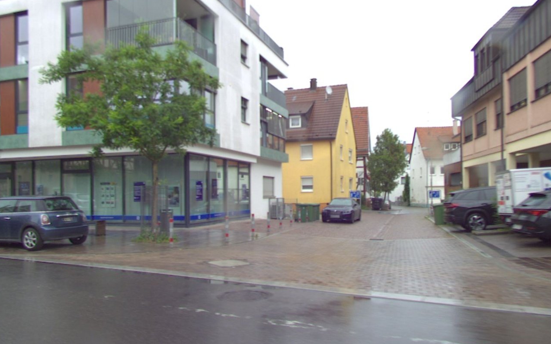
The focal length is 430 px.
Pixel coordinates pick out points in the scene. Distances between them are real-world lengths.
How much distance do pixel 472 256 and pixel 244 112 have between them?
589 inches

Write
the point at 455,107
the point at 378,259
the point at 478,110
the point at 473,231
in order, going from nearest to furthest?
the point at 378,259
the point at 473,231
the point at 478,110
the point at 455,107

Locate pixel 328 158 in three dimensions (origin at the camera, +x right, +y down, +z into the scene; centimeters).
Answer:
(453, -111, 3688)

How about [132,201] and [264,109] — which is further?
[264,109]

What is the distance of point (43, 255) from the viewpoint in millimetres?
10781

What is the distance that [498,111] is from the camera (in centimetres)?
2452

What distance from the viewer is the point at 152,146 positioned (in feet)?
46.6

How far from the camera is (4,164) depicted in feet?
68.5

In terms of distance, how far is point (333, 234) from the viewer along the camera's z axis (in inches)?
711

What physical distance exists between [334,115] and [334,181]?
238 inches

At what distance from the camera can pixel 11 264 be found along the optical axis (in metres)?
9.30

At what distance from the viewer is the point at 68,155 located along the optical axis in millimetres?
18066

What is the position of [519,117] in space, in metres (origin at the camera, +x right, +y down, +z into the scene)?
(10.68, -2.31, 18.94)

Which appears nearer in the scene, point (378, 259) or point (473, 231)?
point (378, 259)

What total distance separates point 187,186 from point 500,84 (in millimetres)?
15129

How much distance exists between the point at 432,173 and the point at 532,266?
54.9 metres

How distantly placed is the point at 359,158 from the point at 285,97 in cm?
2339

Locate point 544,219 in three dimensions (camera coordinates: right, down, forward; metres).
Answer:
(6.69, 1.15, 10.71)

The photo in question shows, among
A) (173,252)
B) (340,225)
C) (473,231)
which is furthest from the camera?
(340,225)

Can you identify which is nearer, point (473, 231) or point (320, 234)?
point (473, 231)

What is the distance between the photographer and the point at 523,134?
60.5ft

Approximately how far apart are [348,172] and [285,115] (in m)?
14.5

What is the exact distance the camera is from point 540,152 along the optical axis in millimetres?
19952
